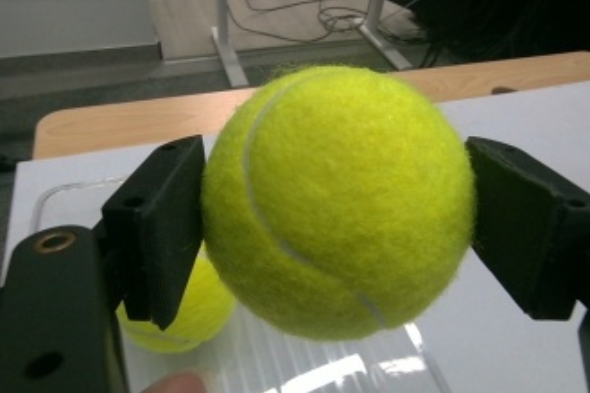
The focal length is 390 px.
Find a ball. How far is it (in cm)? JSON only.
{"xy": [336, 201], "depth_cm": 8.4}
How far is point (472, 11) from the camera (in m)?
1.751
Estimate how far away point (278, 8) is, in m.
2.216
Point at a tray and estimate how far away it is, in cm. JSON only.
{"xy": [63, 196], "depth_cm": 21.0}
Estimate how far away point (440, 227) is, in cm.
8.9
